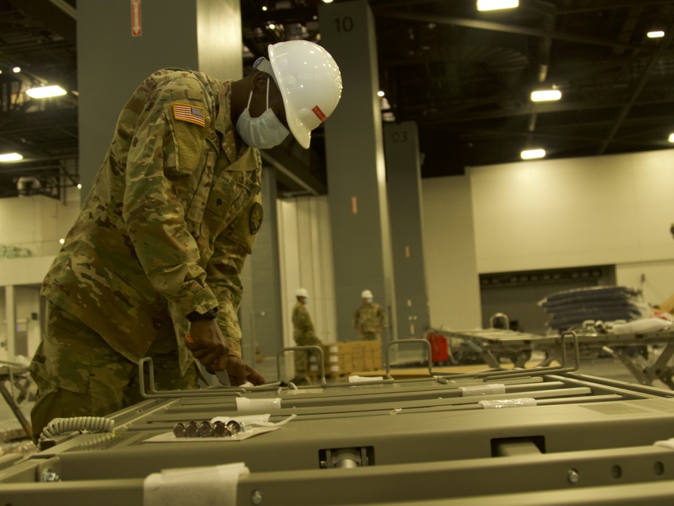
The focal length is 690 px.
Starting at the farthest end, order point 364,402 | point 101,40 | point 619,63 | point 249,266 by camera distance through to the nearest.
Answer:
point 619,63 → point 249,266 → point 101,40 → point 364,402

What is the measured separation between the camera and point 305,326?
12.6 metres

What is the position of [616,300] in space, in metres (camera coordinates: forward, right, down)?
(12.94, 5.28, 0.89)

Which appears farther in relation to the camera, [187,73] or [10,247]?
[10,247]

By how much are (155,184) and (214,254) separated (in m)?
0.73

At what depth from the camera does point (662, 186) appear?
72.6 ft

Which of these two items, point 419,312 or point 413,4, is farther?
point 419,312

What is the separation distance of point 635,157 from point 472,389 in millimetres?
22826

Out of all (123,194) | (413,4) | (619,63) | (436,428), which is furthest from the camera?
(619,63)

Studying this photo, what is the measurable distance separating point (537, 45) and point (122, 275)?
14675 millimetres

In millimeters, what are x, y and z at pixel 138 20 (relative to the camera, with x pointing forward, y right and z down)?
(3976, -1148, -1341)

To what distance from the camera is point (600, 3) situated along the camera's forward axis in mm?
13870

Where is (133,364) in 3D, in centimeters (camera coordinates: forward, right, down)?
(250, -74, 41)

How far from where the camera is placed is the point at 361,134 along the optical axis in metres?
12.0

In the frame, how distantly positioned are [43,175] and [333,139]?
10371mm

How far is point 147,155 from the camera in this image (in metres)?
2.13

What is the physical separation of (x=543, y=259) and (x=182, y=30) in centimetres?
2008

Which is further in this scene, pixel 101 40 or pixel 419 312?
pixel 419 312

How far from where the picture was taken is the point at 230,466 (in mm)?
1012

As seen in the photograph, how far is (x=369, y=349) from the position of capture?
10.8 metres

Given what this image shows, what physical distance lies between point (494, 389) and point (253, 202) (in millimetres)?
1397

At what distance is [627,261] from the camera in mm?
22001

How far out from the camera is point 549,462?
3.25ft
